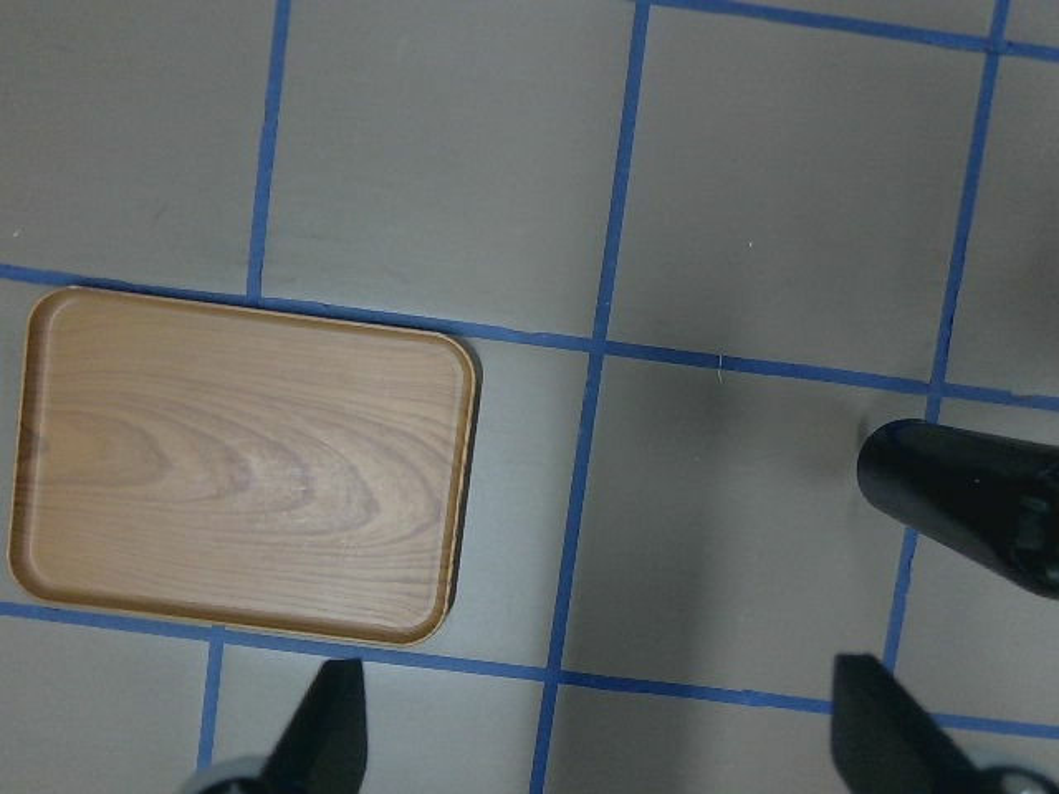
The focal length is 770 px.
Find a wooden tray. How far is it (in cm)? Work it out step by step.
Position in the image: (249, 467)
Endpoints: (18, 440), (462, 493)
Size in the image = √((462 − 18)² + (493 − 440)²) = 447 px
Actual size ≈ 31.2 cm
Depth = focal length × actual size / size in the image = 770 × 31.2 / 447 = 53.7 cm
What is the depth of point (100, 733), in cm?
55.3
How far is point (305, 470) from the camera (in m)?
0.539
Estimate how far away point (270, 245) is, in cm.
53.0
